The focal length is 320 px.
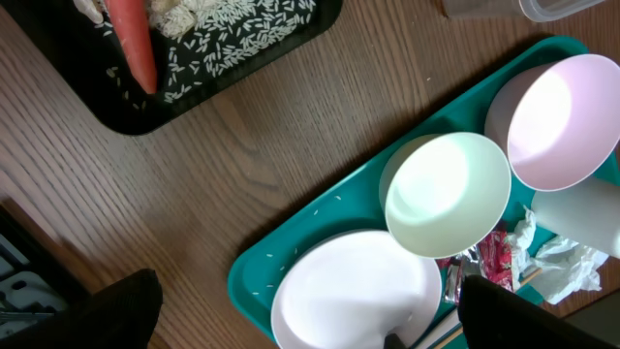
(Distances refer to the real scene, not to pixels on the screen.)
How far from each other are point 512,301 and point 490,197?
0.25 meters

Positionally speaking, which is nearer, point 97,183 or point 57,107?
point 57,107

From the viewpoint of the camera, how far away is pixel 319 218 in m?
0.31

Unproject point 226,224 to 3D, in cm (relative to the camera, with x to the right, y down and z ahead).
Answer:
(-8.0, 4.6, 29.4)

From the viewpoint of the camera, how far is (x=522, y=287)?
396 mm

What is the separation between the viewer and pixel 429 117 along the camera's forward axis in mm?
279

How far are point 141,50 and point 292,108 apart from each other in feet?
0.39

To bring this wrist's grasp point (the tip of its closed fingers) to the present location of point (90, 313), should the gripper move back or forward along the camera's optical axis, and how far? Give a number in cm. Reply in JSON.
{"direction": "back", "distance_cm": 2.9}

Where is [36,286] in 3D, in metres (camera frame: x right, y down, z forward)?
(-0.226, 0.091, 0.256)

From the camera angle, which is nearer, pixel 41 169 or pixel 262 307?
pixel 41 169

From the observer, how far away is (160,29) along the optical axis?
225mm

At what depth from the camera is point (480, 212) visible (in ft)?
0.97

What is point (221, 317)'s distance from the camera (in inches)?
12.98

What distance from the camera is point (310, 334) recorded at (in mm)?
354

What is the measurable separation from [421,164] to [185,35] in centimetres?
23.1

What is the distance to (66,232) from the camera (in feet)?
0.88

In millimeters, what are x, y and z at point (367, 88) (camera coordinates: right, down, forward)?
(49, -76, 276)

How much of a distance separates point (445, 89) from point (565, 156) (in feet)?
0.45

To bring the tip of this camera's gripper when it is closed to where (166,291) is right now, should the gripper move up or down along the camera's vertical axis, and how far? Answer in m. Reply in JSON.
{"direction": "down", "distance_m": 0.080}

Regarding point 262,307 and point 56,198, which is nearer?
point 56,198

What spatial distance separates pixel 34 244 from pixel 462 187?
0.39 m

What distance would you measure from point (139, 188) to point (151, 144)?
0.04 metres

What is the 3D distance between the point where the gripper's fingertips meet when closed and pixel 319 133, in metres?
0.20

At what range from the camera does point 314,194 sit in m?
0.30

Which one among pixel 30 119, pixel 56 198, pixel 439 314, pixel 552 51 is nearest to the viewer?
pixel 30 119

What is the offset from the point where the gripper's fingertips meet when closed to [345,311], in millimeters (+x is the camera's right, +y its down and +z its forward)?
(39, 119, 257)

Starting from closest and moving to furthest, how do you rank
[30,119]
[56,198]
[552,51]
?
1. [30,119]
2. [56,198]
3. [552,51]
